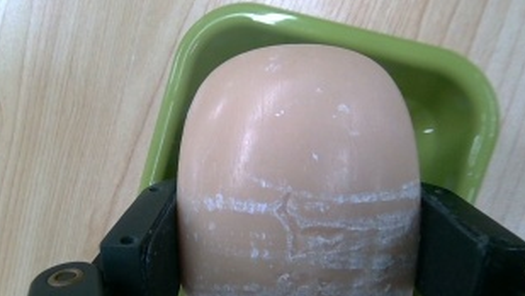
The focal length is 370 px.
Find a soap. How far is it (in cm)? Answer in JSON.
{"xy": [296, 208], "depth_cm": 6.7}
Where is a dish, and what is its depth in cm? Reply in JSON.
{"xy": [457, 106], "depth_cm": 10.0}
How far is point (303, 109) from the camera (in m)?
0.067
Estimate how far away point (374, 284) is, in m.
0.072
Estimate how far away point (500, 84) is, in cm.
12.3
